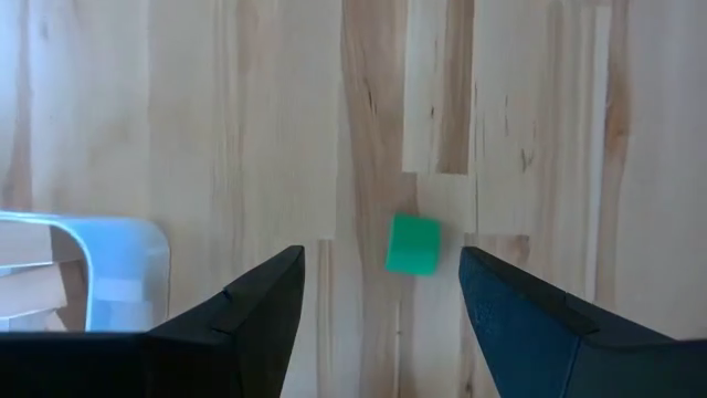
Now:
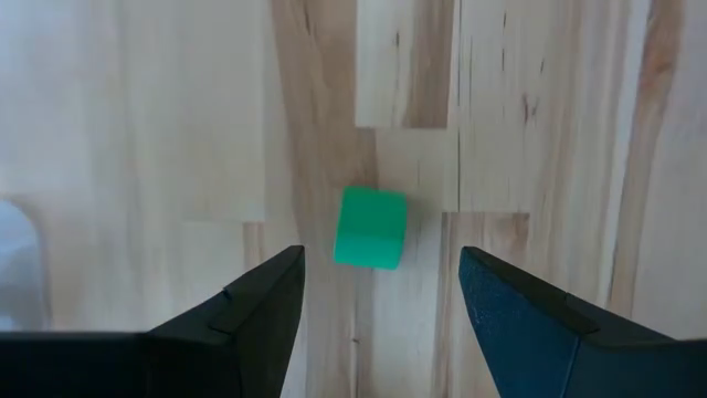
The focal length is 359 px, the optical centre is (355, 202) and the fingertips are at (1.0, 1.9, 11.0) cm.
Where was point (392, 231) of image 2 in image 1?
[428, 247]
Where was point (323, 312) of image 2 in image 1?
[374, 309]
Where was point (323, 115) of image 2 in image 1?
[379, 163]
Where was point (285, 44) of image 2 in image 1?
[354, 115]
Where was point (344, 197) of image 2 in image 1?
[394, 222]
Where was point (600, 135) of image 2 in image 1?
[579, 179]
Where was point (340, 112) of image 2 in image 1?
[392, 161]
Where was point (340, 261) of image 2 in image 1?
[390, 269]
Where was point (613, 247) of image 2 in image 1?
[595, 261]
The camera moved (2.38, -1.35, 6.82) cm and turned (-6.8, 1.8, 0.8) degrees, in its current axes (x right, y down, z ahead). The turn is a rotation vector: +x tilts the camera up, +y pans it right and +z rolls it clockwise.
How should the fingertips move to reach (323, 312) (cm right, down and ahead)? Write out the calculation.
Match in image 1: (374, 309)
Lens distortion: small
Without the rotation = (374, 309) rotated by (6.8, -1.8, -0.8) degrees = (363, 264)
Disparity in y = 264 − 312 = -48 px
Pixels from centre = 264 − 202 = 62 px
Depth = (focal length × move down − pixels from centre × move ahead) ÷ disparity = (359 × (-1.35) − 62 × 6.82) ÷ (-48) = (-484.65 − 422.84) ÷ (-48) = -907.49 ÷ (-48) = 18.9 cm
Right of the camera = (x − centre x) × depth ÷ focal length = (323 − 355) × 18.9 ÷ 359 = -1.7 cm
Down from the camera = (y − centre y) × depth ÷ focal length = (312 − 202) × 18.9 ÷ 359 = 5.8 cm
Offset = (right, down, depth) − fingertips = (-1.7, 5.8, 18.9) − (1.0, 1.9, 11.0) = (-2.7, 3.9, 7.9) cm
Would the fingertips close on that exact spot? no
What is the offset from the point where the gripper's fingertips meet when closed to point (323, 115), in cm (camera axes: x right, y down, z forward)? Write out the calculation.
Match in image 1: (379, 163)
Lens distortion: small
Without the rotation = (379, 163) rotated by (6.8, -1.8, -0.8) degrees = (367, 119)
Disparity in x = 367 − 323 = 44 px
Pixels from centre = 367 − 355 = 12 px
Depth = (focal length × move right − pixels from centre × move ahead) ÷ disparity = (359 × 2.38 − 12 × 6.82) ÷ 44 = (854.42 − 81.84) ÷ 44 = 772.58 ÷ 44 = 17.6 cm
Right of the camera = (x − centre x) × depth ÷ focal length = (323 − 355) × 17.6 ÷ 359 = -1.6 cm
Down from the camera = (y − centre y) × depth ÷ focal length = (115 − 202) × 17.6 ÷ 359 = -4.3 cm
Offset = (right, down, depth) − fingertips = (-1.6, -4.3, 17.6) − (1.0, 1.9, 11.0) = (-2.6, -6.2, 6.6) cm
Would the fingertips close on that exact spot? no
